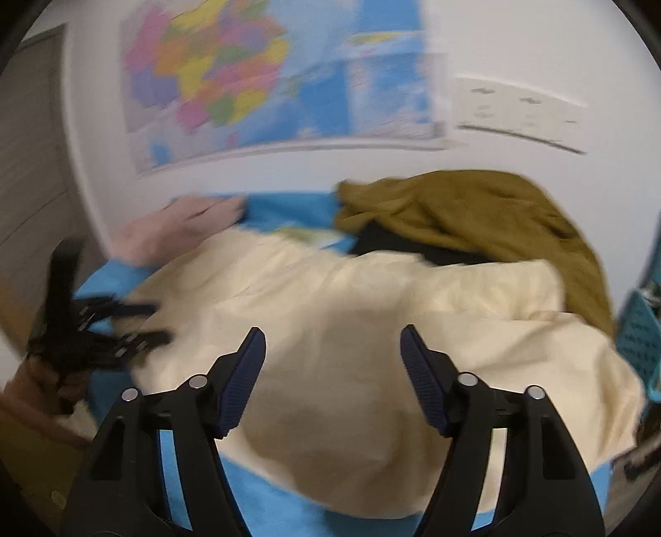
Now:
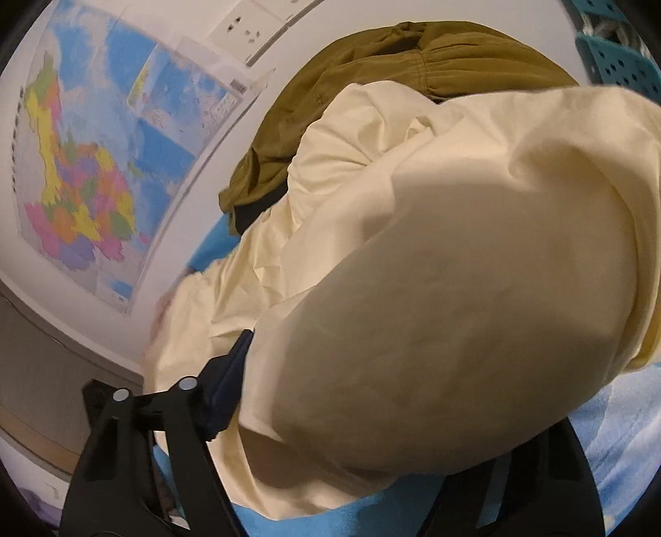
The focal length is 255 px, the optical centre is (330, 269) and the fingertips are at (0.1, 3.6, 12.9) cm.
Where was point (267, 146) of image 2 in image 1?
[437, 204]
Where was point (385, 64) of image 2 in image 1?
[549, 245]
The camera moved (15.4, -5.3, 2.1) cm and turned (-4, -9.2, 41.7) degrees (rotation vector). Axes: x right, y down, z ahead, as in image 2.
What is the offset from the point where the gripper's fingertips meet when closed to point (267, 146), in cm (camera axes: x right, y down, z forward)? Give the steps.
Match in image 1: (437, 204)
Lens distortion: too large to triangulate
Depth ~ 25.7 cm
Right of the camera ~ -7.0 cm
Down from the camera ~ -13.8 cm
From the fingertips = (right, down, depth) - fingertips = (-7.0, -13.8, 25.7) - (0.1, 3.6, 12.9) = (-7.1, -17.4, 12.8) cm
If I closed now, would that point be between the fingertips? no
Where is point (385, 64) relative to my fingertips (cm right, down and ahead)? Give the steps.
Match in image 1: (549, 245)
Lens distortion: too large to triangulate
Depth ~ 14.2 cm
Right of the camera ~ 4.1 cm
Down from the camera ~ -15.5 cm
From the fingertips = (right, down, depth) - fingertips = (4.1, -15.5, 14.2) - (0.1, 3.6, 12.9) = (4.0, -19.1, 1.3) cm
If I closed now, would that point be between the fingertips? no
